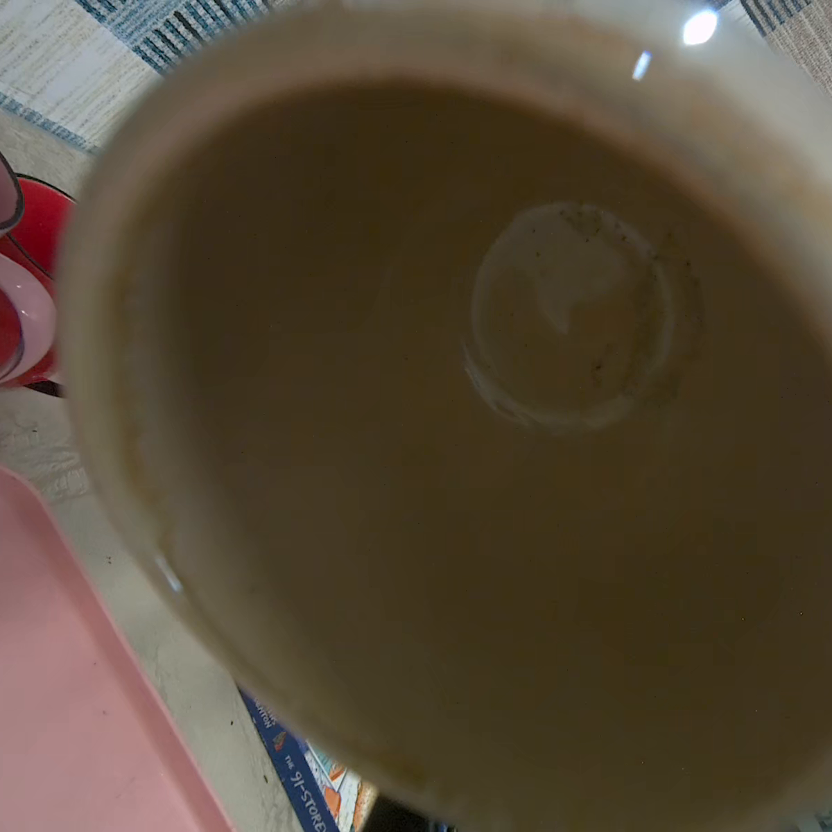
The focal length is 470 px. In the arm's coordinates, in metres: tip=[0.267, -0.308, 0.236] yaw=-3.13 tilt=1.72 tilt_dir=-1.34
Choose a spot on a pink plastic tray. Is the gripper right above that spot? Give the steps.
Pink plastic tray: at (11, 726)
Spot straight below the gripper: left of the image
Offset right in the image ≈ -0.036 m, after correcting for the viewing angle (in raw pixels, the point is right of the landing spot)
Offset up in the image ≈ 0.092 m
Image right, in the arm's axes = (cos(yaw), sin(yaw)) = (cos(-3.13), sin(-3.13)) = (-1.000, -0.012)
Image up, in the arm's axes = (-sin(yaw), cos(yaw)) = (0.012, -1.000)
Move = offset right · image right + offset up · image up = -0.036 · (-1.000, -0.012) + 0.092 · (0.012, -1.000) = (0.037, -0.092) m
New position = tip + move = (0.267, -0.308) + (0.037, -0.092) = (0.304, -0.400) m
Length of the move = √(0.037² + (-0.092)²) = 0.099 m
Lined up (within 0.02 m)? 0.099 ≥ 0.02, so no
